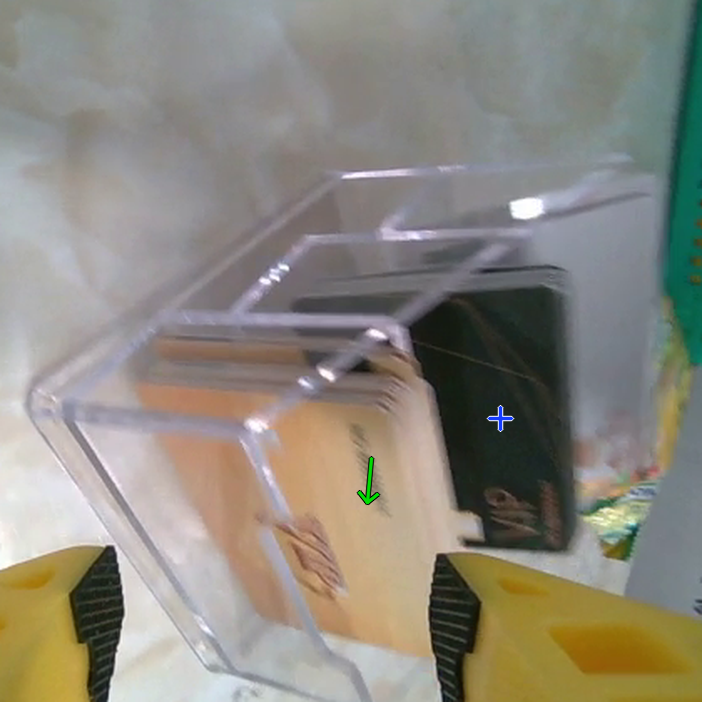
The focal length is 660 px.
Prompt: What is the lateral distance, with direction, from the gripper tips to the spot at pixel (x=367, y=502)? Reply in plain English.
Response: 0.018 m right or so.

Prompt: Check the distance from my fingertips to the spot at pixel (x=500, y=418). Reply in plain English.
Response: Approximately 0.073 m.

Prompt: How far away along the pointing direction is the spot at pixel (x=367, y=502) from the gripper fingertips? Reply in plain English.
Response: Approximately 0.033 m.

